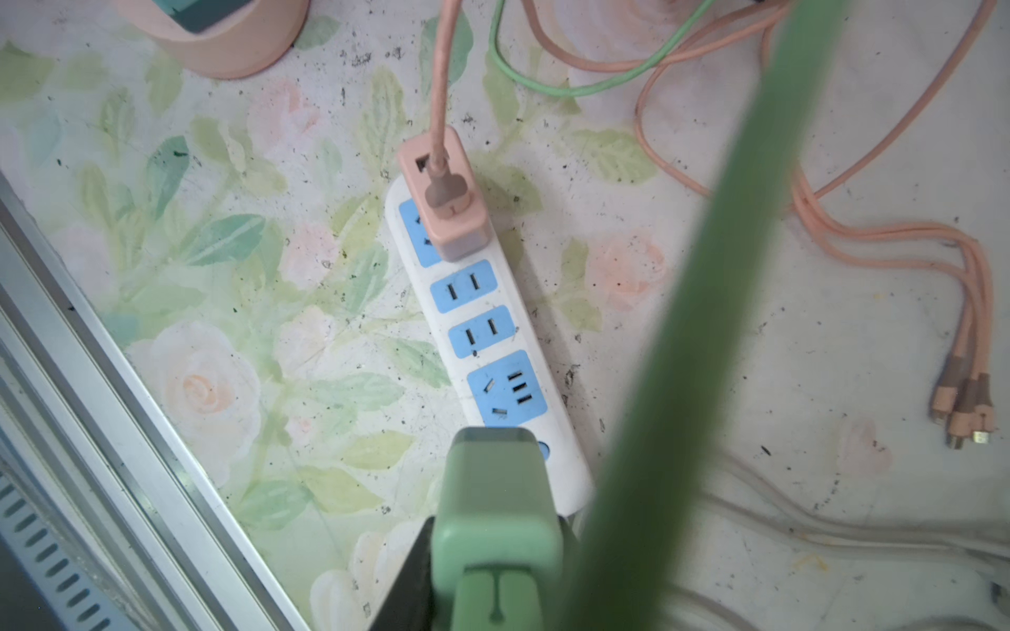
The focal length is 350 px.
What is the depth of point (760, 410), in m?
0.21
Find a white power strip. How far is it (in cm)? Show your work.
Pixel: (468, 292)
Opposite edges: (443, 362), (531, 326)
Apparent size = sqrt((531 - 443)^2 + (362 - 326)^2) = 95 px
True size ≈ 5.0 cm
Depth = focal length * true size / apparent size = 350 * 5.0 / 95 = 18.4 cm
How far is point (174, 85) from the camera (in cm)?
21.1
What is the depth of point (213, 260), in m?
0.21
